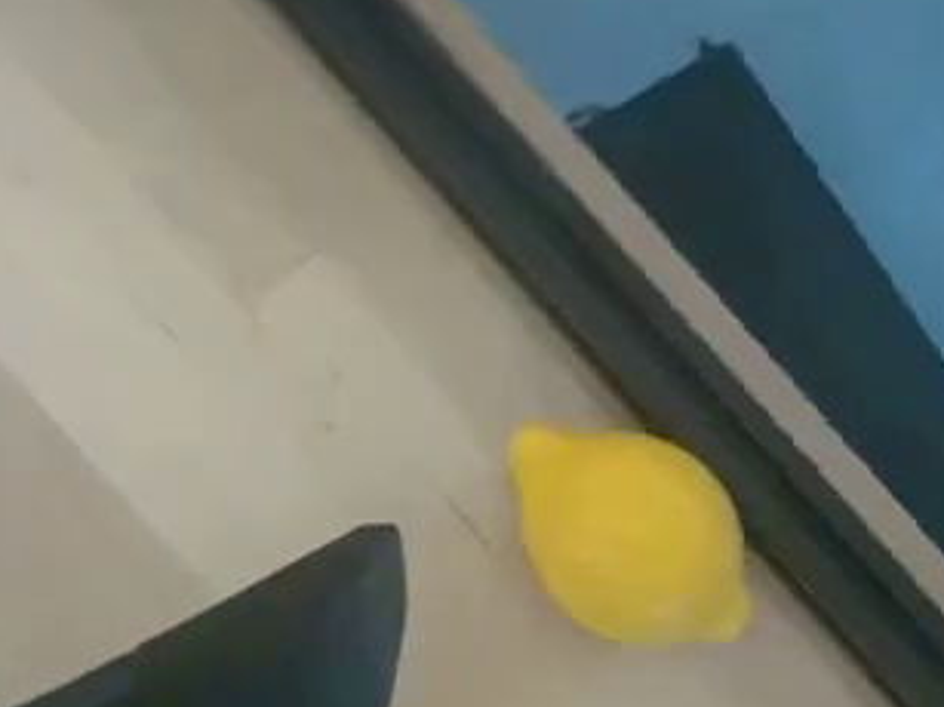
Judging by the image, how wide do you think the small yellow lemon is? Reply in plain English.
The breadth of the small yellow lemon is about 46 mm.
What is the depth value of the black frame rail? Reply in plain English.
The estimated depth of the black frame rail from the camera is 217 mm.
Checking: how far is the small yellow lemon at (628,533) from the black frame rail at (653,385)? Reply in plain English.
Measured point to point, the small yellow lemon and the black frame rail are 37 mm apart.
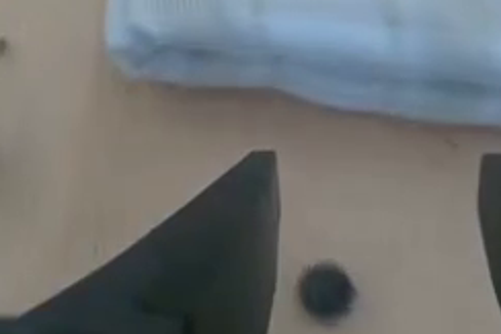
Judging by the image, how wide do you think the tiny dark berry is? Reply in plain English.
The breadth of the tiny dark berry is about 16 mm.
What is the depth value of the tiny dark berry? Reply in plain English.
The estimated depth of the tiny dark berry from the camera is 181 mm.
